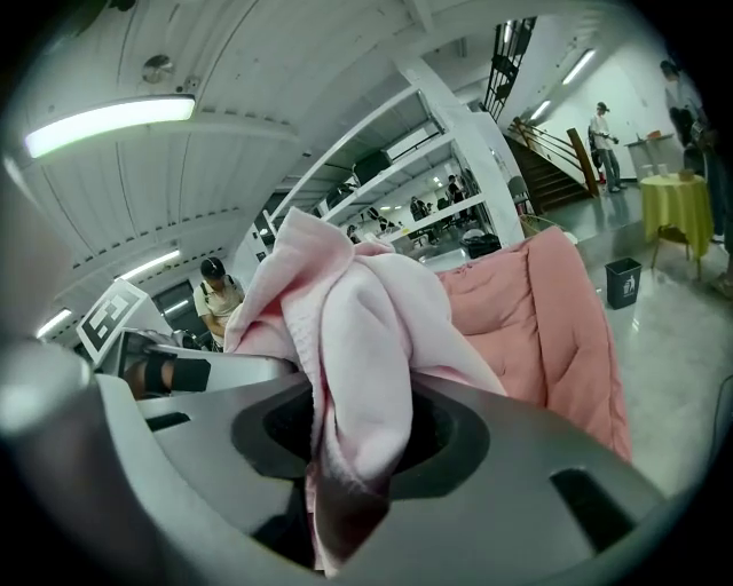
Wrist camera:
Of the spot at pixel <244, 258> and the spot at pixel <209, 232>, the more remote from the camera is the spot at pixel <244, 258>.
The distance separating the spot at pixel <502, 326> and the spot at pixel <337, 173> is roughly 1.80 m.
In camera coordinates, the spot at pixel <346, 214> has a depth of 1.66 m.
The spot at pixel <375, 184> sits 1.12 m from the camera.
